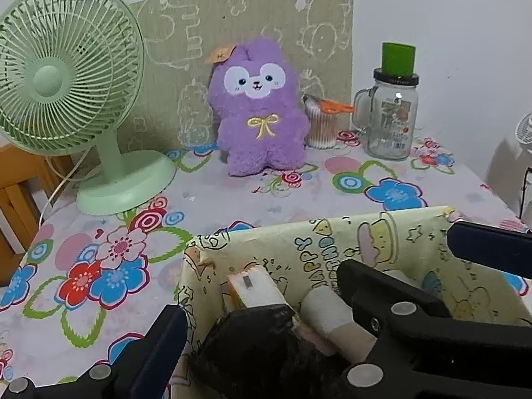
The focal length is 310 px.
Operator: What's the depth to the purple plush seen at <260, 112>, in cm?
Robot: approx. 41.4 cm
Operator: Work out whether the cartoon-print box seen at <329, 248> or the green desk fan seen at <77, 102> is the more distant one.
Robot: the green desk fan
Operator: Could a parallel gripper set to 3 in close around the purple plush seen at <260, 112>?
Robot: no
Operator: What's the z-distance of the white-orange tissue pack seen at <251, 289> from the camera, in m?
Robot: approx. 0.187 m
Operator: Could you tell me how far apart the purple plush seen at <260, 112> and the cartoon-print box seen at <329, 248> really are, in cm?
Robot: approx. 27.5 cm
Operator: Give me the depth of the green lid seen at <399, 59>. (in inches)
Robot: approx. 15.0 in
